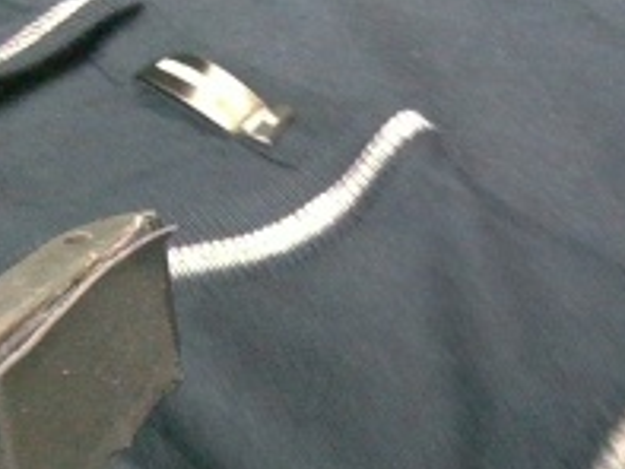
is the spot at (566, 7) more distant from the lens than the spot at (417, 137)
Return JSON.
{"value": true}
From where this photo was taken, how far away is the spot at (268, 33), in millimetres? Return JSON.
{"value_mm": 267}
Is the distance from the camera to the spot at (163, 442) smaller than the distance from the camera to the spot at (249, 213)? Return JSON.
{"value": true}
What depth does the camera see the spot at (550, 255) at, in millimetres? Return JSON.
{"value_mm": 167}
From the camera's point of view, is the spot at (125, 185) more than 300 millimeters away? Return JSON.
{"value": false}
